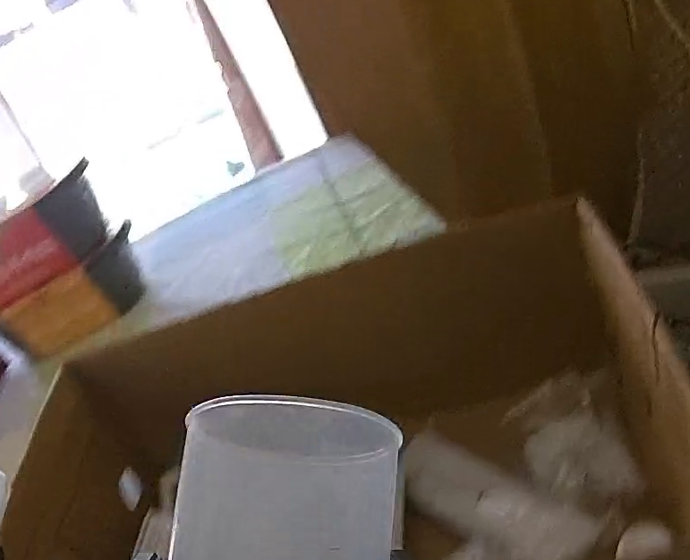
Where along the depth axis is the spot at (45, 144), counting from the camera? Give it in mm. Answer: around 1748 mm
distance camera the spot at (379, 481)
Give it in mm. Answer: around 133 mm
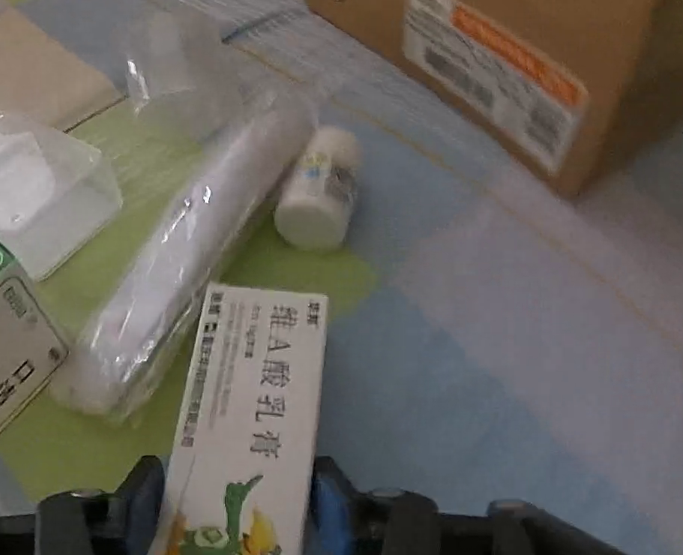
Where along the depth axis is the spot at (248, 352), counting from the camera? Give it in mm. Answer: around 152 mm
distance camera the spot at (133, 484)
Give it in mm. Answer: around 112 mm
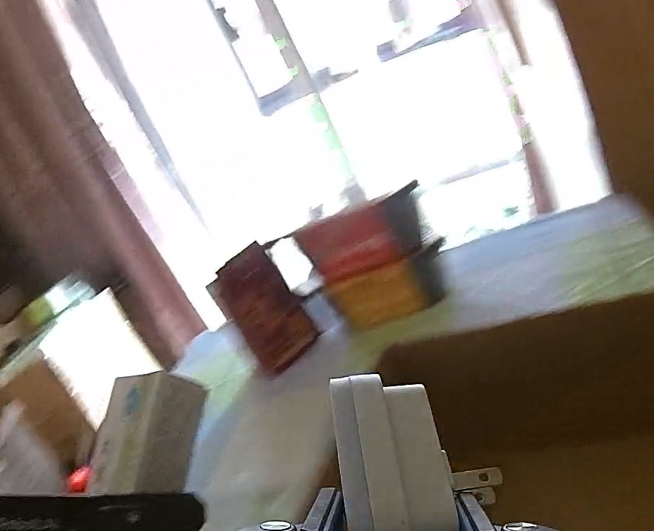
Where along the depth axis is the spot at (571, 437), counting from the camera? Give it in mm. Answer: around 385 mm
distance camera the spot at (636, 68)
Give it in mm. Answer: around 673 mm
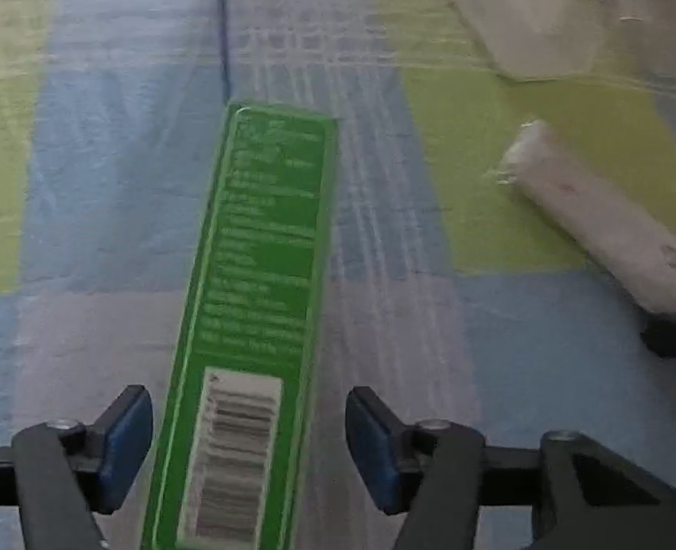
Where along the depth axis is the spot at (247, 313), counting from the camera? Give it in mm. Answer: around 119 mm
distance camera the spot at (103, 14)
Give it in mm. Answer: around 221 mm
